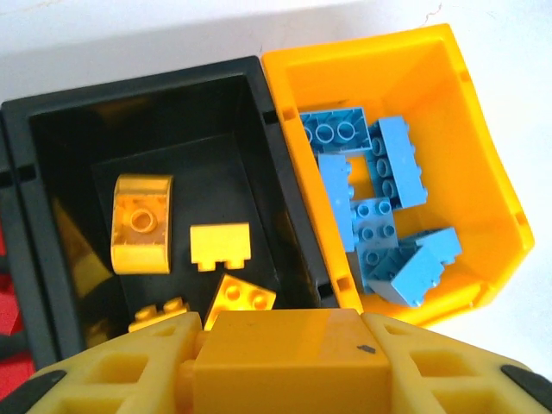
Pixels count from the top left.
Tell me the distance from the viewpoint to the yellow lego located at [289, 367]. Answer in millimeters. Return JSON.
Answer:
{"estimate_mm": 63}
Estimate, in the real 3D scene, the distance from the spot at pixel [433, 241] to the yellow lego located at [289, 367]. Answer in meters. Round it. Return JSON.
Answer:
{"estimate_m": 0.19}
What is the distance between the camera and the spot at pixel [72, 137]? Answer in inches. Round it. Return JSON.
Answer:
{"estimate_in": 7}
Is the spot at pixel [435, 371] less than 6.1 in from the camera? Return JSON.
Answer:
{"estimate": true}
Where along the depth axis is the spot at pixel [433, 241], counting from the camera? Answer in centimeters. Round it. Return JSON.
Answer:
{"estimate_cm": 23}
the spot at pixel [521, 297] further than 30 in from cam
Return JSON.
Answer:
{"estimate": false}
